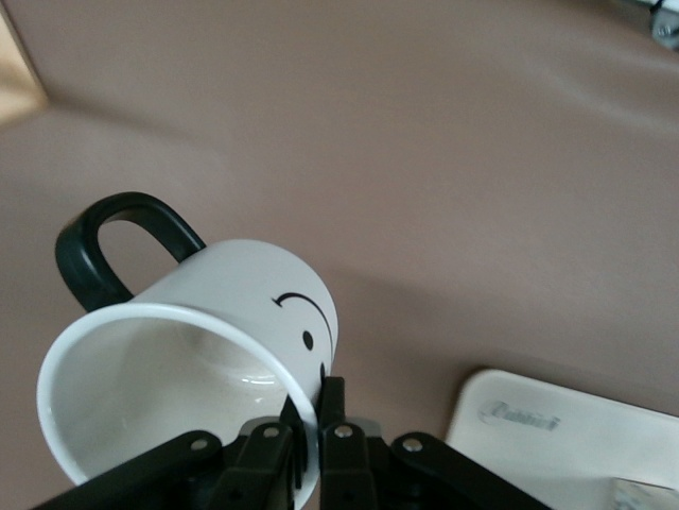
At which pixel can you see the cup, and how far away, in meters? Answer: x=196, y=356, 0.21m
